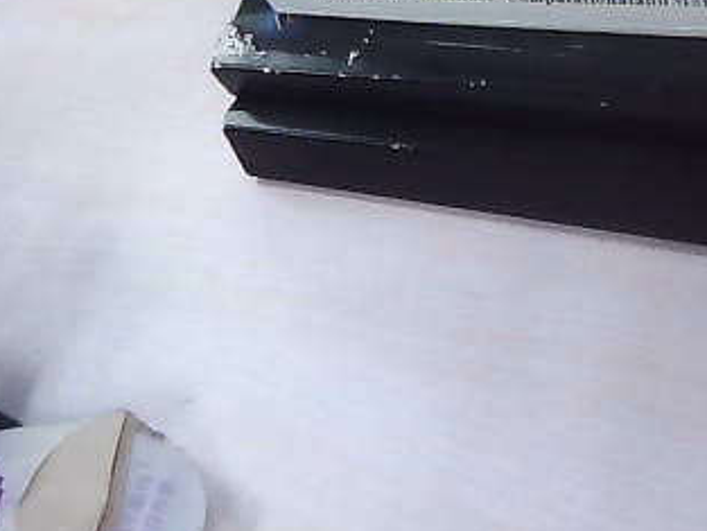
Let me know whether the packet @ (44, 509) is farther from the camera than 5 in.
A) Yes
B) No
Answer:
A
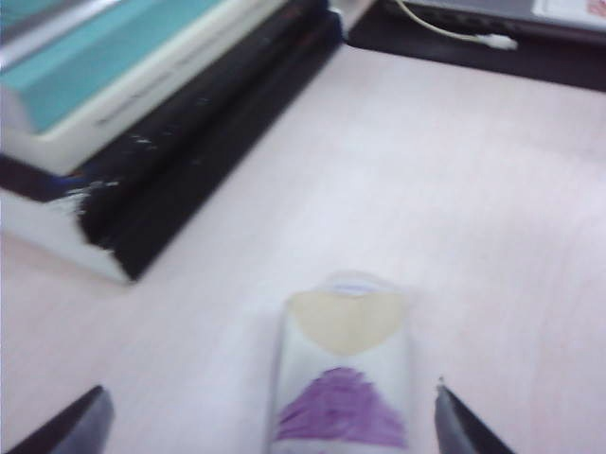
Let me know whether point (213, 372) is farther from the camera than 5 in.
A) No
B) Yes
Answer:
B
